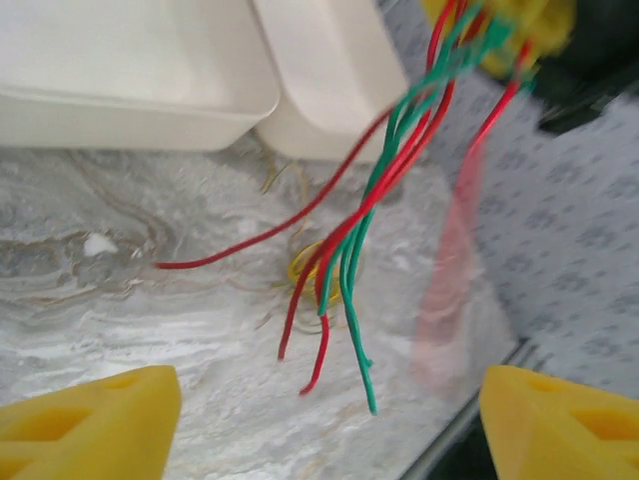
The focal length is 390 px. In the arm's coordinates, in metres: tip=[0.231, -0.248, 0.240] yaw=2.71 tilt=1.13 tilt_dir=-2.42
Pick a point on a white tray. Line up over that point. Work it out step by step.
White tray: pixel (116, 74)
Where the gripper would land: (96, 435)
Error right in the picture ≈ -0.063 m, after correcting for the viewing angle (in raw pixels, the point is right of the landing spot)
Error up in the picture ≈ 0.280 m
Picture right, in the arm's axes = (cos(yaw), sin(yaw)) = (cos(2.71), sin(2.71)) = (-0.908, 0.418)
Picture up, in the arm's axes = (-sin(yaw), cos(yaw)) = (-0.418, -0.908)
Move = error right × picture right + error up × picture up = -0.063 × (-0.908, 0.418) + 0.280 × (-0.418, -0.908) = (-0.060, -0.281) m
Target = tip + move = (0.231, -0.248) + (-0.060, -0.281) = (0.171, -0.529) m
Length of the move = √((-0.060)² + (-0.281)²) = 0.287 m
Already lined up (within 0.02 m)? 0.287 ≥ 0.02, so no
